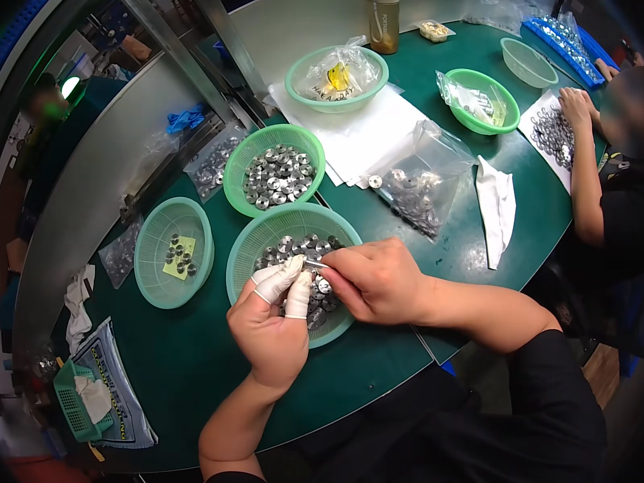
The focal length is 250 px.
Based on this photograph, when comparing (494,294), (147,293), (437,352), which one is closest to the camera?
(494,294)

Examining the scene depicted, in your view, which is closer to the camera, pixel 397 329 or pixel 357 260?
pixel 357 260

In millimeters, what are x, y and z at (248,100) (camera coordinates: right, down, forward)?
(-166, -321, 478)

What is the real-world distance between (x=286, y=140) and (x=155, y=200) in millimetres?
308

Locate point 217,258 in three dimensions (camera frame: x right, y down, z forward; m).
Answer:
(-0.176, 0.029, 0.392)

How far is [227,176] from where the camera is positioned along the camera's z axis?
37.5cm

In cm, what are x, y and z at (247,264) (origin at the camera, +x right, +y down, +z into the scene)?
(-11.2, 3.4, 35.6)

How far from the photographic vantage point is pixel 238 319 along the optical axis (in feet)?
0.67

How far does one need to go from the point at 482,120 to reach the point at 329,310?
443 millimetres

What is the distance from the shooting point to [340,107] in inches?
15.01

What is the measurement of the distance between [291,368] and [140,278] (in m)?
0.34

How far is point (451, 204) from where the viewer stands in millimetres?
354

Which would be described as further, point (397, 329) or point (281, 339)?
point (397, 329)

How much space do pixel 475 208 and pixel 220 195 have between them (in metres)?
0.45

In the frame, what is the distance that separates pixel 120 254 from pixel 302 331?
48.1 centimetres

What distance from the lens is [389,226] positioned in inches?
14.55

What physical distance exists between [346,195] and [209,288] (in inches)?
10.93

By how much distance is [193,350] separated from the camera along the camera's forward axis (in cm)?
38.2

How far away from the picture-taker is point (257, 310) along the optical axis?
0.679 ft

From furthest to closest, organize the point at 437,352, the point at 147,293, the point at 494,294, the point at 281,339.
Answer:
the point at 147,293 → the point at 437,352 → the point at 494,294 → the point at 281,339

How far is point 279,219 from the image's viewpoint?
350 mm

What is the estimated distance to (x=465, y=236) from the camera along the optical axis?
0.34 m

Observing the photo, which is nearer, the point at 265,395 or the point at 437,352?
the point at 265,395
